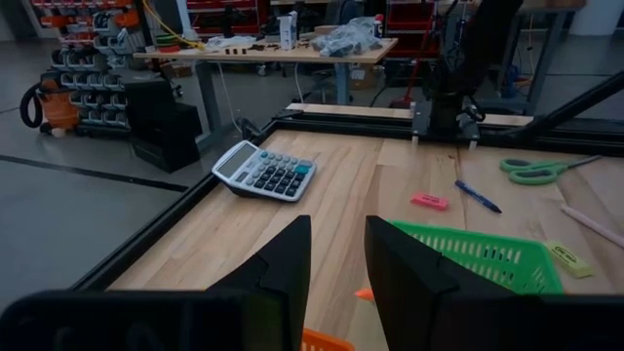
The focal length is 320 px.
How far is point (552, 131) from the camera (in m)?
0.571
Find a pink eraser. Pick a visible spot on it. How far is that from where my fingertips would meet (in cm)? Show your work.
Where the fingertips would meet: at (343, 233), depth: about 11.0 cm
Pink eraser: at (423, 199), depth: about 45.7 cm
Ahead = object depth - fingertip depth = 45.7 - 11.0 = 34.7 cm
Right of the fingertips: about 14.9 cm
Down from the fingertips: about 1.2 cm
Total distance = sqrt(ahead^2 + right^2 + down^2) = sqrt(34.7^2 + 14.9^2 + 1.2^2) = 37.8 cm
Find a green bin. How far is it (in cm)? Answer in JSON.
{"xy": [508, 259], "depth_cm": 30.9}
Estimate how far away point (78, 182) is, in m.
2.271
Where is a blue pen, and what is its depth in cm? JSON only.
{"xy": [462, 185], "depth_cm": 48.2}
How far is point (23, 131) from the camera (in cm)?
324.1
